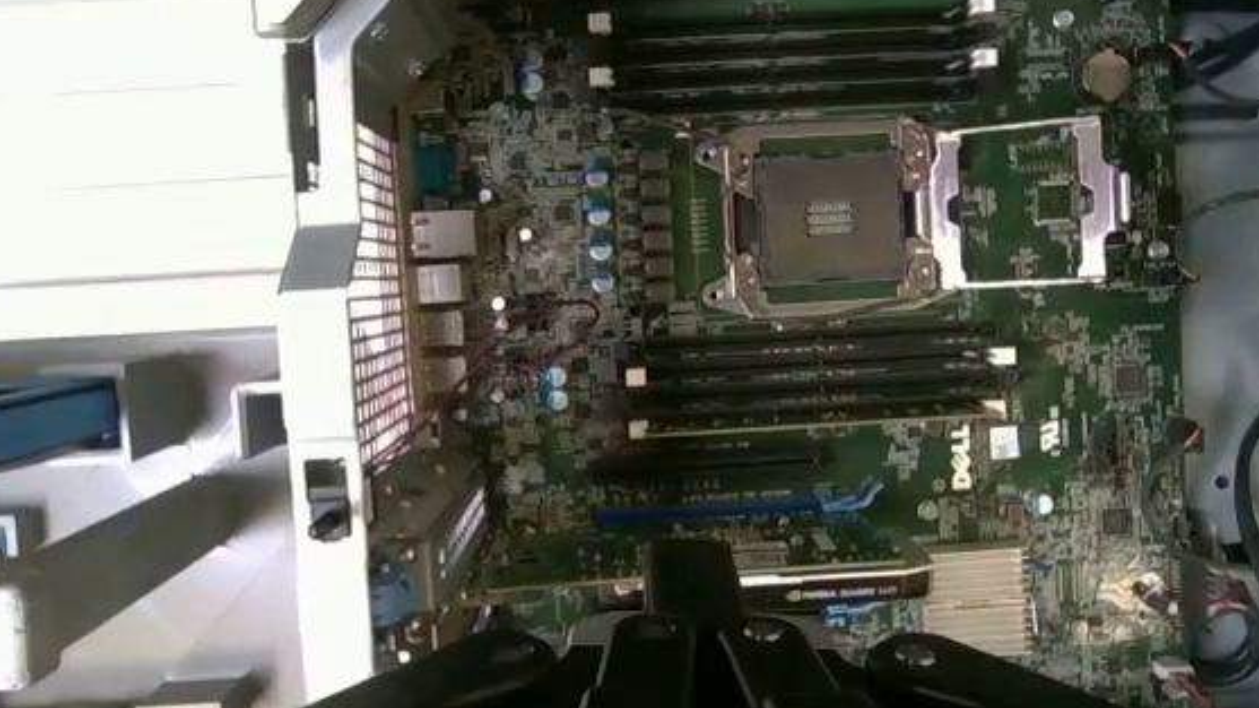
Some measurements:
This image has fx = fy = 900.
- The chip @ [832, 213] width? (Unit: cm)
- 5.8 centimetres.
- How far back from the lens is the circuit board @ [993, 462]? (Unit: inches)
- 14.3 inches.
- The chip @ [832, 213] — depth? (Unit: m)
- 0.355 metres.
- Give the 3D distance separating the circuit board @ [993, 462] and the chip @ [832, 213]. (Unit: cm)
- 12.1 centimetres.
